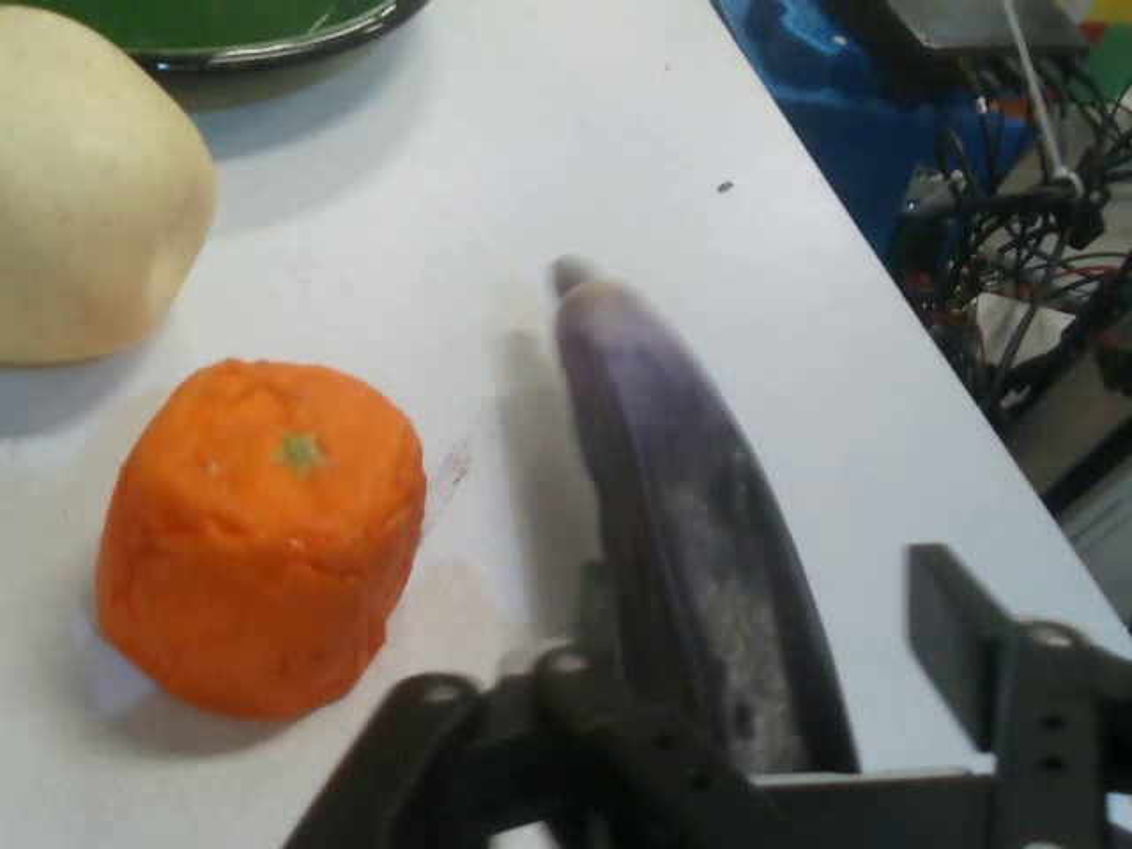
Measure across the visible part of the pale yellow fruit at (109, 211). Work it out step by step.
True size ≈ 6.8 cm
Edge pixels: (109, 43), (109, 354)
Size in the image = 354 - 43 = 311 px
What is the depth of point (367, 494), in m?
0.196
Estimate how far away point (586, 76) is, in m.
0.392
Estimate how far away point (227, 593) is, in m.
0.185
